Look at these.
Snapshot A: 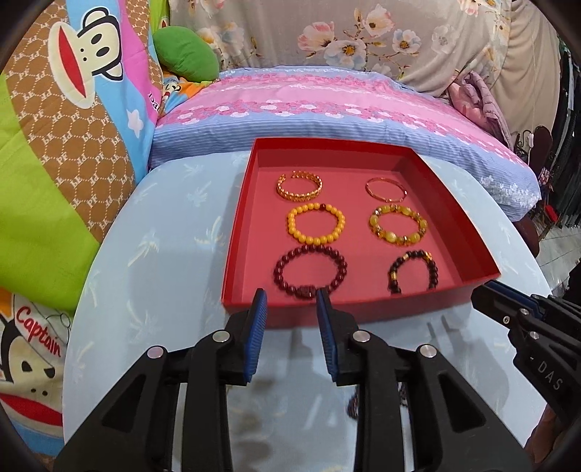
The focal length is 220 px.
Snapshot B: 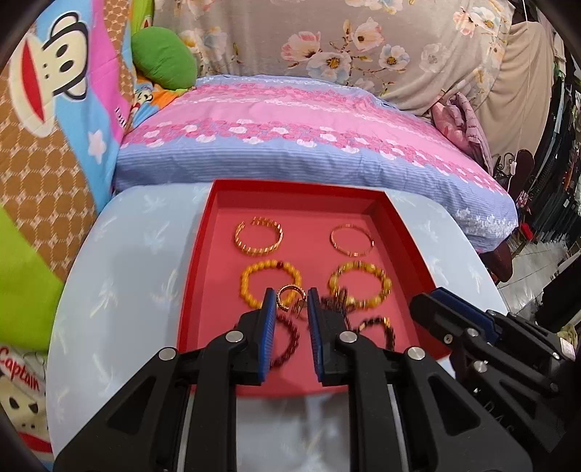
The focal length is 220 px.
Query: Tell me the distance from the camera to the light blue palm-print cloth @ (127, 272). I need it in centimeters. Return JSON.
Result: {"answer_cm": 20.9}
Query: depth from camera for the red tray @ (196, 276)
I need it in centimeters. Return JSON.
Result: {"answer_cm": 19.3}
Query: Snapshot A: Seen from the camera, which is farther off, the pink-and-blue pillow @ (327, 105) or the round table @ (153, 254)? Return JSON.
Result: {"answer": "pink-and-blue pillow"}
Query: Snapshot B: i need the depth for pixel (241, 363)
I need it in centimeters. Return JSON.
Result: {"answer_cm": 6.9}
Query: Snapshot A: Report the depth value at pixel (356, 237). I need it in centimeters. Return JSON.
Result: {"answer_cm": 23.1}
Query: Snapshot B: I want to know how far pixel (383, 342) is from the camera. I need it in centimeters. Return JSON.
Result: {"answer_cm": 19.7}
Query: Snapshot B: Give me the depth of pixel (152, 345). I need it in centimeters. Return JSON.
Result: {"answer_cm": 16.4}
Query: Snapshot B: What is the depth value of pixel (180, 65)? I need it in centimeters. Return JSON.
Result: {"answer_cm": 55.6}
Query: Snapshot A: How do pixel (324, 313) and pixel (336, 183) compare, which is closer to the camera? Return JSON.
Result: {"answer": "pixel (324, 313)"}
